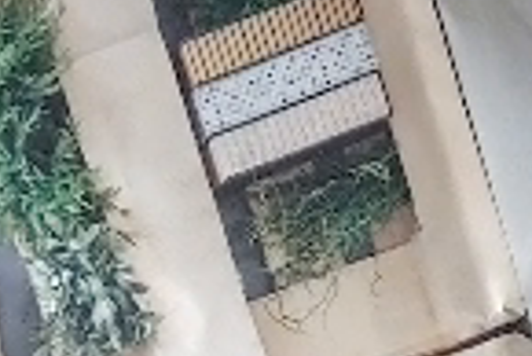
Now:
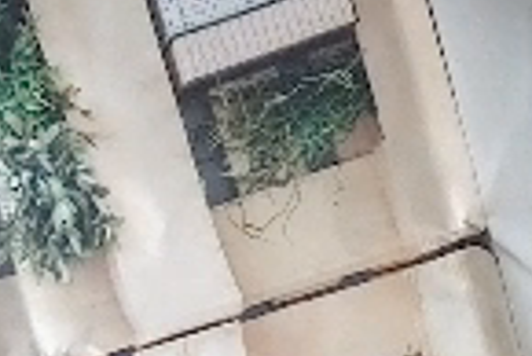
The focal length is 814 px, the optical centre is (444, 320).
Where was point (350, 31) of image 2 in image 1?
[384, 124]
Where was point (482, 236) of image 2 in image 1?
[521, 322]
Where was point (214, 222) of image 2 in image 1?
[252, 315]
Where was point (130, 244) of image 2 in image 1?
[169, 339]
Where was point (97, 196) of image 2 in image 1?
[136, 293]
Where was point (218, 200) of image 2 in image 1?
[255, 294]
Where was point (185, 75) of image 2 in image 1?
[222, 172]
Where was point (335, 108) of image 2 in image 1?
[371, 200]
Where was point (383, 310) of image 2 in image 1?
out of view
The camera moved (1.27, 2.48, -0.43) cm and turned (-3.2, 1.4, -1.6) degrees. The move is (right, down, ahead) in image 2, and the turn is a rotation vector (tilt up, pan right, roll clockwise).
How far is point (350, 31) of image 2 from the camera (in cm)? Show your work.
Same point in image 1: (384, 124)
Lens distortion: small, but non-square pixels can throw off triangulation
Depth ≈ 53.8 cm
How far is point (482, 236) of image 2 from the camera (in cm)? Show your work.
Same point in image 1: (521, 322)
Lens distortion: small, but non-square pixels can throw off triangulation
Depth ≈ 55.2 cm
